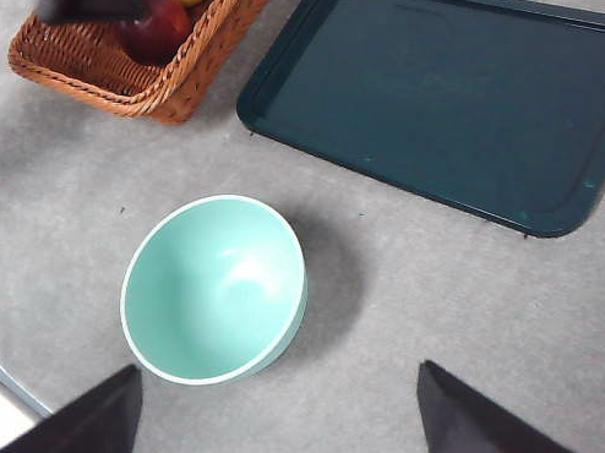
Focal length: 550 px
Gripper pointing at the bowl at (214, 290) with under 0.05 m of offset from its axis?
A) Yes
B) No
B

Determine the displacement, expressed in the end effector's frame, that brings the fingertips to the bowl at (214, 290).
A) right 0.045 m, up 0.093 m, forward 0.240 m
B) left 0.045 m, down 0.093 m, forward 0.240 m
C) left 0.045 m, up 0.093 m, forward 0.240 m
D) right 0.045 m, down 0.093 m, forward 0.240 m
B

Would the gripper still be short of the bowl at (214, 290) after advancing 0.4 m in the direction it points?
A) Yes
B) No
B

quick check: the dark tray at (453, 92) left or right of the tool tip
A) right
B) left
A

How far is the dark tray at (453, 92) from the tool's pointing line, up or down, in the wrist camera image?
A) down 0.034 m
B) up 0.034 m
B

